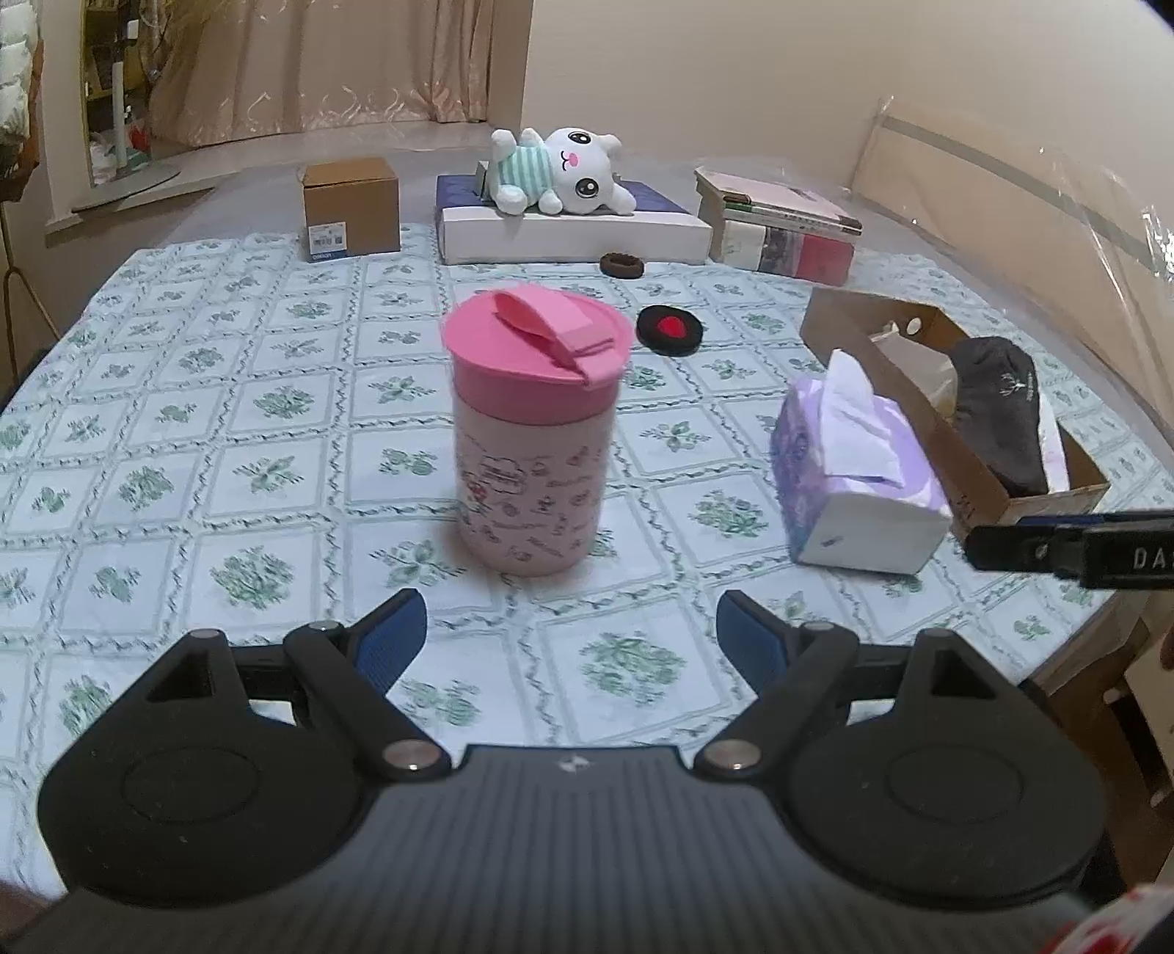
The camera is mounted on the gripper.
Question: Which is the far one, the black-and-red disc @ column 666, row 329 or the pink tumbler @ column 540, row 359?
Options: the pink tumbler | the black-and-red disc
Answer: the black-and-red disc

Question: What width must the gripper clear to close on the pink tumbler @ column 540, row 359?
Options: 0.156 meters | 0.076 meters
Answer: 0.076 meters

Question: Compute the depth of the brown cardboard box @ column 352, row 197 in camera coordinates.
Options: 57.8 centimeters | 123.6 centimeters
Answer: 57.8 centimeters

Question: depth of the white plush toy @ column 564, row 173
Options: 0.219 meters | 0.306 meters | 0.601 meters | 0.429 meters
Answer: 0.601 meters

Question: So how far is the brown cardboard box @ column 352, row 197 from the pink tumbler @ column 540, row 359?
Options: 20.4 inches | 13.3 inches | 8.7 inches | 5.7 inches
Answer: 20.4 inches

